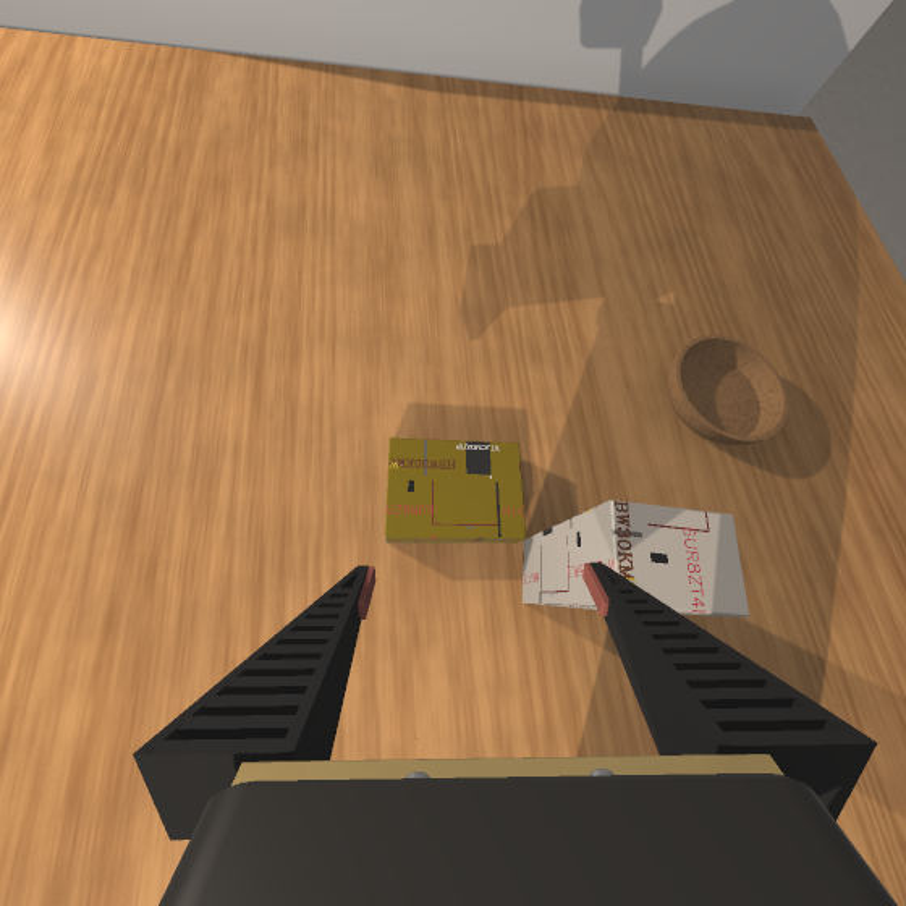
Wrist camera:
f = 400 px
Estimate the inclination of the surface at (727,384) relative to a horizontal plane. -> 0 degrees
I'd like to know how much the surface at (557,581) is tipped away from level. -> 90 degrees
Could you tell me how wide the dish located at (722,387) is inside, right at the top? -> 3.5 in
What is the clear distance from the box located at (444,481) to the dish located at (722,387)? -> 5.6 in
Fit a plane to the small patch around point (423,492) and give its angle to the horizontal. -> 0 degrees
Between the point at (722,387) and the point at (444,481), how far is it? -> 10.3 in
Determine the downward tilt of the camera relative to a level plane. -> 69 degrees
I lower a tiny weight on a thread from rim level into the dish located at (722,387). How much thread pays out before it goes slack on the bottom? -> 0.7 in
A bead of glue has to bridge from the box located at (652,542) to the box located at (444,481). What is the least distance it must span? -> 0.2 in
